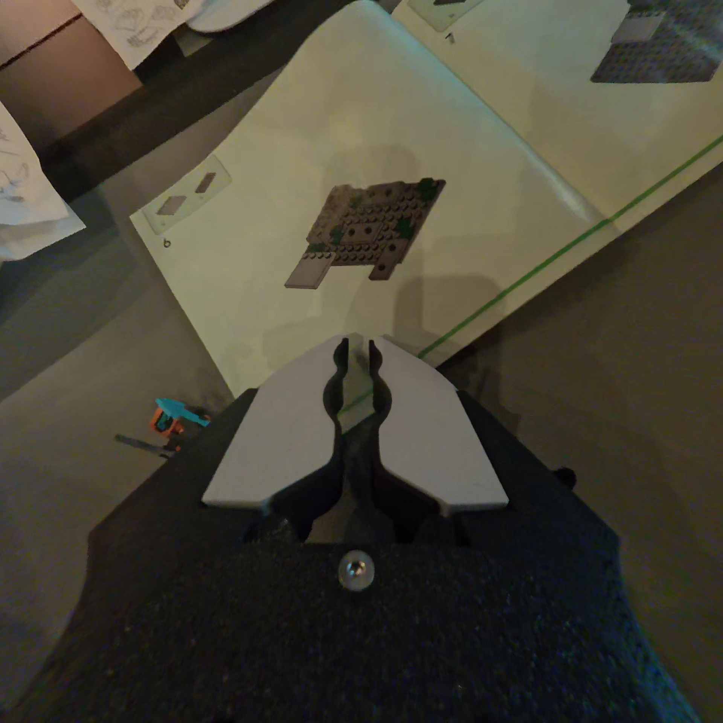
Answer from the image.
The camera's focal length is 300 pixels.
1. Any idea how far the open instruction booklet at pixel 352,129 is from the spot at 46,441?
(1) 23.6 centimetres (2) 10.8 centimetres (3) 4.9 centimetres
(1)
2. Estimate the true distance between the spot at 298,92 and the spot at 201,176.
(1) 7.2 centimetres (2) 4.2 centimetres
(1)
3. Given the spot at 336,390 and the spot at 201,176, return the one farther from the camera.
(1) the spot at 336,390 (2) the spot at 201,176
(2)
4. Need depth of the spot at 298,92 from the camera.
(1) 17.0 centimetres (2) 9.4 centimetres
(1)
